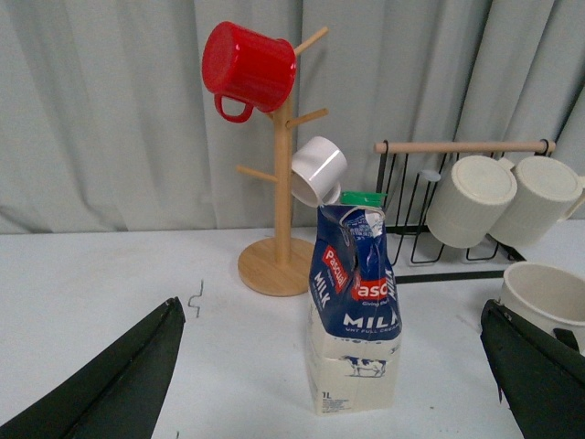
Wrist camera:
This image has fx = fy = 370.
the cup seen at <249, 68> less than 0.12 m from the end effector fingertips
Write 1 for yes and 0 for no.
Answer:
0
